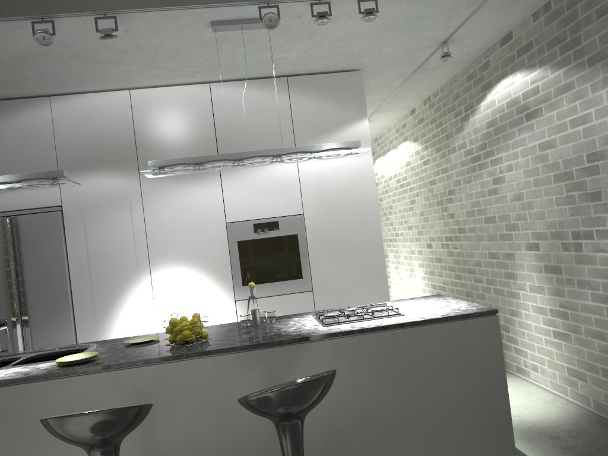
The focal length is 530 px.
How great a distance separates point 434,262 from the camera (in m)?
6.68

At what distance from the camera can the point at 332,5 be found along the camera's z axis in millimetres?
3458

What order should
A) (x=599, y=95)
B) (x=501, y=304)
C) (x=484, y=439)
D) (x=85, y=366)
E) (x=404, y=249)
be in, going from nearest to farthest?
(x=85, y=366), (x=484, y=439), (x=599, y=95), (x=501, y=304), (x=404, y=249)

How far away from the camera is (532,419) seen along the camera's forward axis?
3824 millimetres

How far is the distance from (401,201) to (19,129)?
5063mm

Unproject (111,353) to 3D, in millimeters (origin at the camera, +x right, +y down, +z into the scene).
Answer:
(-1103, 721, 3024)

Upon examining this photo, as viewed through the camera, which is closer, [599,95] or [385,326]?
[385,326]

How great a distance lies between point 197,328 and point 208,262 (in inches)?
64.9

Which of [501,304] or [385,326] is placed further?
[501,304]

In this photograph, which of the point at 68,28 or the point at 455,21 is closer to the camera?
the point at 68,28

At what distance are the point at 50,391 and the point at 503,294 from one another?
3.93 metres

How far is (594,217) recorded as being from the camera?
3.58 metres

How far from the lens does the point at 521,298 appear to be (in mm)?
4658

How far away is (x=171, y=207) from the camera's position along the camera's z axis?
4.64 metres

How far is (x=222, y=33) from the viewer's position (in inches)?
146

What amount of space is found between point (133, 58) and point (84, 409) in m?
2.55

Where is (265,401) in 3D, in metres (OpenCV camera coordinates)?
(-0.16, 0.71, 2.16)

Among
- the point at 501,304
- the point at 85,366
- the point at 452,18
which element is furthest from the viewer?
the point at 501,304

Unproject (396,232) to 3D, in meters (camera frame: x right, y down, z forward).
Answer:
(1.44, 0.07, 8.15)

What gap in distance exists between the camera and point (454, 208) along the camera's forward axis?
5.87 meters

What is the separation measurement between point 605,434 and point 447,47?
310 centimetres

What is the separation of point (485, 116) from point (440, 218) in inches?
66.2

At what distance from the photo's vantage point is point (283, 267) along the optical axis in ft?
15.5
